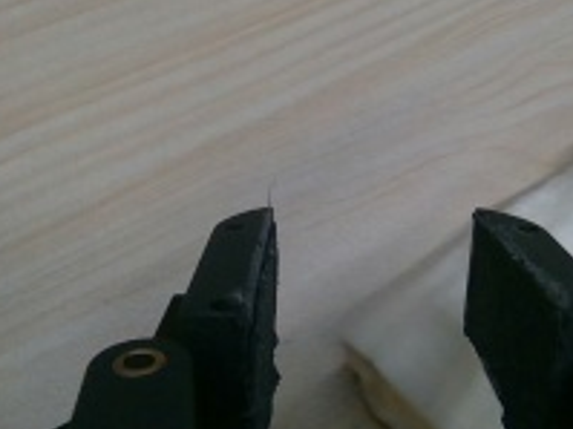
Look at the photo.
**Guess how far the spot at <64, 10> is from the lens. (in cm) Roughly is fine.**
Around 17 centimeters.

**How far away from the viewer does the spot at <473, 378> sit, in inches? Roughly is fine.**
Close to 5 inches.

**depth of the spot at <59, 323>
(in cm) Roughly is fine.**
Somewhere near 13 centimeters.

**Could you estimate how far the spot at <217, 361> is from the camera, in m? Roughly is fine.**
0.07 meters, roughly.

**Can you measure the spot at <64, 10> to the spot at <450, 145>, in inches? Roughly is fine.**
It comes to 4 inches.

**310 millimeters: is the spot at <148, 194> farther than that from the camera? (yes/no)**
no

